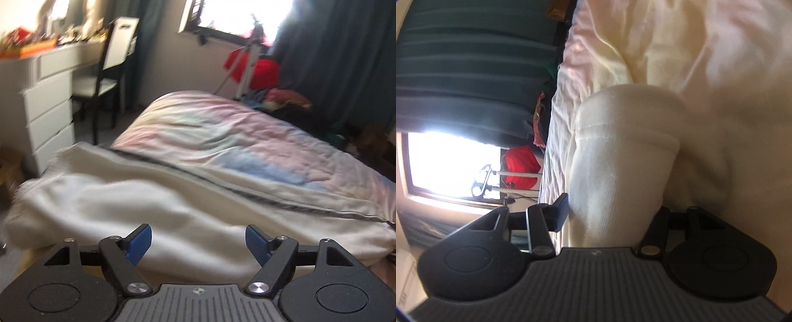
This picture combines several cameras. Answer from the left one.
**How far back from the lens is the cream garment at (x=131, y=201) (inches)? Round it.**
It's roughly 11 inches from the lens.

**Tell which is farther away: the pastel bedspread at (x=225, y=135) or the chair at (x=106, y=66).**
It's the chair.

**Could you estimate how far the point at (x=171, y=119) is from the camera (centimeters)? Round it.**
The camera is 60 centimeters from the point at (x=171, y=119).

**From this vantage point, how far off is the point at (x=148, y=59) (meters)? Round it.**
Maybe 1.80 meters.

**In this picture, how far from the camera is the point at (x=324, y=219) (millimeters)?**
It's about 405 millimeters away.

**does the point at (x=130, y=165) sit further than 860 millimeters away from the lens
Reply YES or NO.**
NO.

